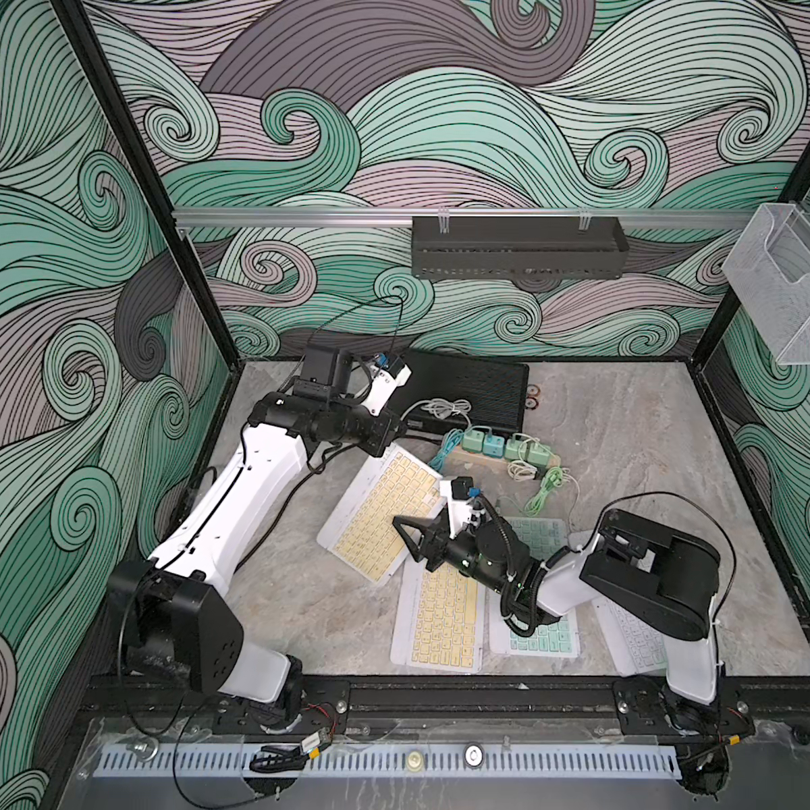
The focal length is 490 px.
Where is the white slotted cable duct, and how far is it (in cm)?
(109, 759), 71.0 cm
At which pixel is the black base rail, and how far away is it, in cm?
(148, 699), 76.2 cm
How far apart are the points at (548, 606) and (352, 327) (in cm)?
80.6
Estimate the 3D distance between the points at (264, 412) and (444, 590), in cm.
48.9
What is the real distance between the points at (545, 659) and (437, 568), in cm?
24.1
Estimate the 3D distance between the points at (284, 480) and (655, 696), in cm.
65.1
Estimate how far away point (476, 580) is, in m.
0.75
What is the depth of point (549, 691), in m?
0.78
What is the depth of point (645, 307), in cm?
118.3
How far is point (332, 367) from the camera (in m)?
0.63
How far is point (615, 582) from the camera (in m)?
0.50
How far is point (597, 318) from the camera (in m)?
1.20
